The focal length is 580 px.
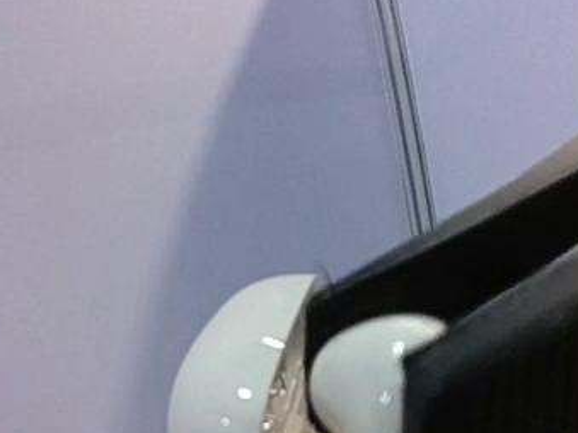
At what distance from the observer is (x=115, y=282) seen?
0.541m

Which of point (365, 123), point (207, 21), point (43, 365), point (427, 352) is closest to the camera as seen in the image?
point (427, 352)

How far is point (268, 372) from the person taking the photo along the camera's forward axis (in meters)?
0.066

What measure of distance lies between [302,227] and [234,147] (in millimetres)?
138

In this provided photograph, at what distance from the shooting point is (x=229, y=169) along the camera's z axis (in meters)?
0.644

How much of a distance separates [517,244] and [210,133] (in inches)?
22.87

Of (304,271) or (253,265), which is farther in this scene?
(304,271)

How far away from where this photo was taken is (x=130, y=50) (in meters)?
0.565

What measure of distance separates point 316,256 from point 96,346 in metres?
0.312

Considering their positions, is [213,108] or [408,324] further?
[213,108]

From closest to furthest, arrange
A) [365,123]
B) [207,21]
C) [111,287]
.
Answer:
[111,287]
[207,21]
[365,123]

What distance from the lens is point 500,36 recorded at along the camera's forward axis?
29.03 inches

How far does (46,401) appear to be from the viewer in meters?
0.480

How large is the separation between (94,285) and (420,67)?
0.573 m

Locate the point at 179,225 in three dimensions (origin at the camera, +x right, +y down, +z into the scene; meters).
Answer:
(-0.113, 0.009, 0.595)

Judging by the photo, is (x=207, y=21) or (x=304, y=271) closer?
(x=207, y=21)

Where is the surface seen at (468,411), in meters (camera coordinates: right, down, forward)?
(0.013, 0.014, 0.038)

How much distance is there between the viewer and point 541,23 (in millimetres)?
691

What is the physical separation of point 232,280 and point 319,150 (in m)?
0.215

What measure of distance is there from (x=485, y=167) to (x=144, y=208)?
48.9 centimetres

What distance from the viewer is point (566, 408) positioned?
1.52 inches

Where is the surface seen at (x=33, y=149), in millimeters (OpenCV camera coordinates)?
(-231, -64, 492)

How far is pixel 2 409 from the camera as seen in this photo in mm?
451
